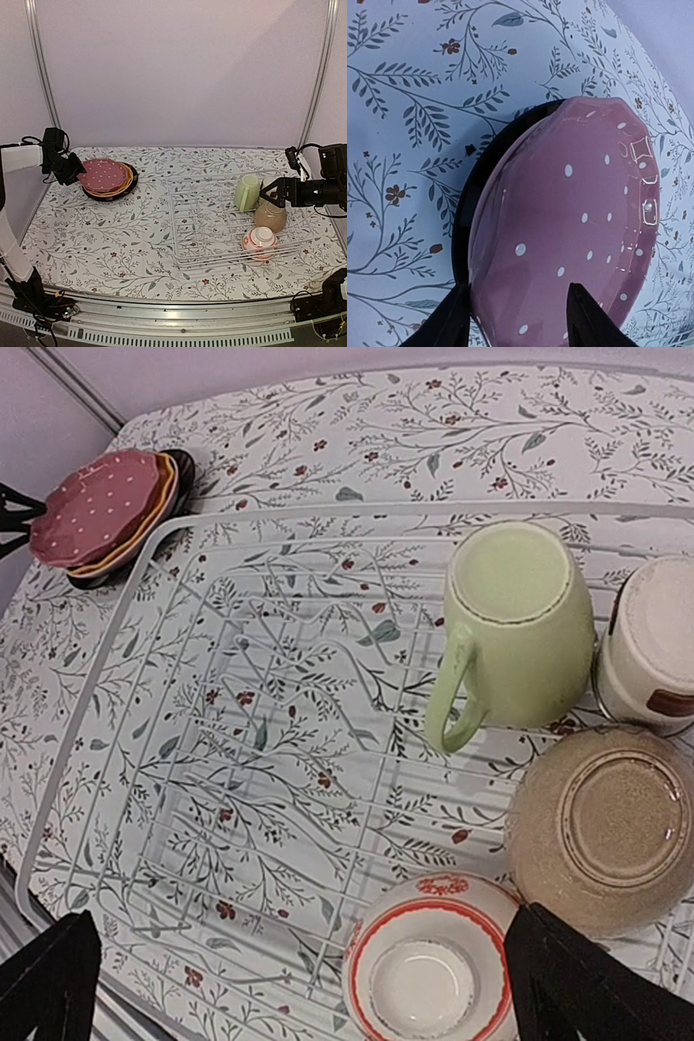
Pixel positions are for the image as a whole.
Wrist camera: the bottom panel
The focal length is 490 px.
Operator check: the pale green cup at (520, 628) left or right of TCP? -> right
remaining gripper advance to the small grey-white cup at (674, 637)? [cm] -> roughly 9.6cm
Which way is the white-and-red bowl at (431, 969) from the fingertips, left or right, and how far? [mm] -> right by 58mm
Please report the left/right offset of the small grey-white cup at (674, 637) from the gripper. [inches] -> right by 6.3in
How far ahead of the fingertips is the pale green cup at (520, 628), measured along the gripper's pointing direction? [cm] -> roughly 11.7cm
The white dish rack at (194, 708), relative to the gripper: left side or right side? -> left
